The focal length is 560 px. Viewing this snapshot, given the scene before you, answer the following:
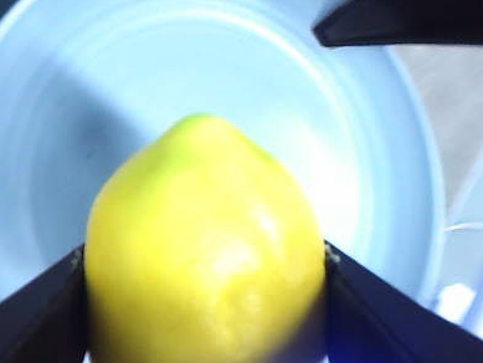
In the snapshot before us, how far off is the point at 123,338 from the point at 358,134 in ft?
0.602

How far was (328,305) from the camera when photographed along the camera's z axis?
0.121 meters

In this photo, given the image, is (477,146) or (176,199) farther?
(477,146)

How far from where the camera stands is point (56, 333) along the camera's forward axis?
0.103m

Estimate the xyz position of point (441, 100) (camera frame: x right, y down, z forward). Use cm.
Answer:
(14.2, -5.8, 40.9)

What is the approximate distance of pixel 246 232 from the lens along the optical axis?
0.351 ft

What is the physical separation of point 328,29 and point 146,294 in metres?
0.170

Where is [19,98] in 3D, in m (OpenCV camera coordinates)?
(-0.092, -0.034, 0.227)

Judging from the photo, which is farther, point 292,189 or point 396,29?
point 396,29

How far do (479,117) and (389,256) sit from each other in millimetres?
191

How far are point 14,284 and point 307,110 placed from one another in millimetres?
147

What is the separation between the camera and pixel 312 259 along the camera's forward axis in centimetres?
11.5

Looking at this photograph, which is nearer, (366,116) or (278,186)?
(278,186)

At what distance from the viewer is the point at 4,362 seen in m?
0.084

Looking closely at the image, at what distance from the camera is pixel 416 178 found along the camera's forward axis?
27.8cm

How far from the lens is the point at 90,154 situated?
249mm

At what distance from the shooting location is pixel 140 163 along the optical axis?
121mm
